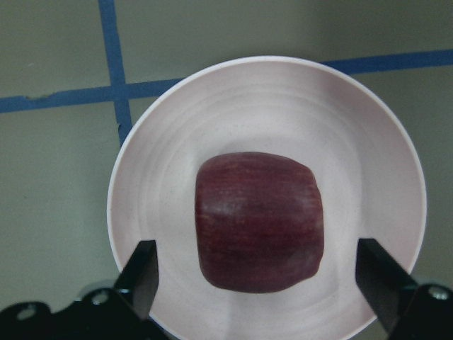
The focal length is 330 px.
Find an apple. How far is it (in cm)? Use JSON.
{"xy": [260, 227], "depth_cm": 15.0}
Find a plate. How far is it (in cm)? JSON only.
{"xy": [296, 109], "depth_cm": 21.2}
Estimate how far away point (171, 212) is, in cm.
22.9
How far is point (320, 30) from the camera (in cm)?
21.0
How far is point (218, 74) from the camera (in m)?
0.193
